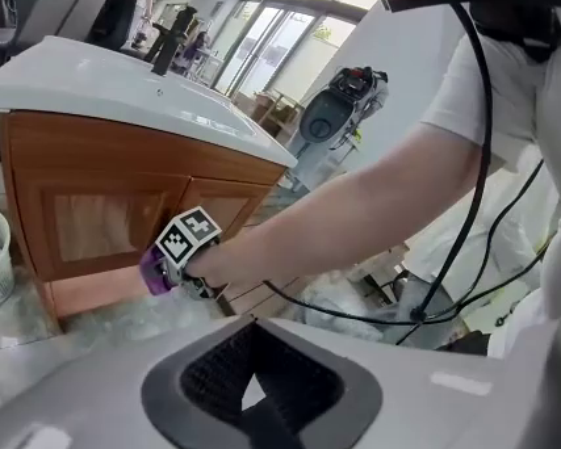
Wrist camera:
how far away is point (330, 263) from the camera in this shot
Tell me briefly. I'd say 251 mm.
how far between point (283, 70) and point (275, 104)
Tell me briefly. Best guess: 1851 mm.
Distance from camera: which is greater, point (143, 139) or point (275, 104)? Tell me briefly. The more distant is point (275, 104).
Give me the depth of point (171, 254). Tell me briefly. Around 298 mm.
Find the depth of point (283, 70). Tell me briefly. Approximately 3798 mm.
